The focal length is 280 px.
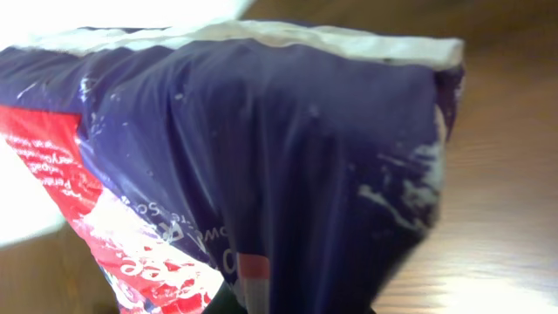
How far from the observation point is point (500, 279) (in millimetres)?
152

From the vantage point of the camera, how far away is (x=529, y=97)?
134 mm

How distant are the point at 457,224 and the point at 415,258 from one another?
35 mm

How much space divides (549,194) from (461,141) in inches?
1.74

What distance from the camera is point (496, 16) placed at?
0.452 ft

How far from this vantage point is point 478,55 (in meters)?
0.144

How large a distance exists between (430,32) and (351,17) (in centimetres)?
5.0

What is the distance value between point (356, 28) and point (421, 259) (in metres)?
0.153

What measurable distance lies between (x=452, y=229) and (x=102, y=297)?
729 mm

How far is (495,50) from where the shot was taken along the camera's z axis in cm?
14.0

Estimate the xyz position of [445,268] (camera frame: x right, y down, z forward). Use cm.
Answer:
(10.2, 6.8, 16.9)

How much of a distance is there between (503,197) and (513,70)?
6.4 centimetres

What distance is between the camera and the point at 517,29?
134 mm

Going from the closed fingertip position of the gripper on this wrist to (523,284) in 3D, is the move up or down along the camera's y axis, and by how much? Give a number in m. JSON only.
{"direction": "down", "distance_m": 0.032}

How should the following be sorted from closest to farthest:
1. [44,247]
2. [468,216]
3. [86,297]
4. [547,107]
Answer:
1. [547,107]
2. [468,216]
3. [86,297]
4. [44,247]

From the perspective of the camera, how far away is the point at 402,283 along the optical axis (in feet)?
0.614

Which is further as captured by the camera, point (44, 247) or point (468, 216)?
point (44, 247)

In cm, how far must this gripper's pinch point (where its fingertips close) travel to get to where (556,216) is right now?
14.1

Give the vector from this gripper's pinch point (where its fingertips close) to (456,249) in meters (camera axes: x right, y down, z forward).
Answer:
(0.105, 0.020, 0.069)

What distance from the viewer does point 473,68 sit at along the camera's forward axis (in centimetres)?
14.6

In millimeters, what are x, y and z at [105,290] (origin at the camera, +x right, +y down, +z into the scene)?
(-368, 292, 605)

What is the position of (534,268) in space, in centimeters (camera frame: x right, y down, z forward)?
(13.1, 5.7, 14.2)

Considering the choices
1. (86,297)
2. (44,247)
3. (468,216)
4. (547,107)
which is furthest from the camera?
(44,247)

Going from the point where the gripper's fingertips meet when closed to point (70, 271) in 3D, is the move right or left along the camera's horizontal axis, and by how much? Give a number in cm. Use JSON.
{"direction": "left", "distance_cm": 57.9}

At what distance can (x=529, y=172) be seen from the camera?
0.454 feet

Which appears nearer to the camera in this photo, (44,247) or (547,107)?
(547,107)
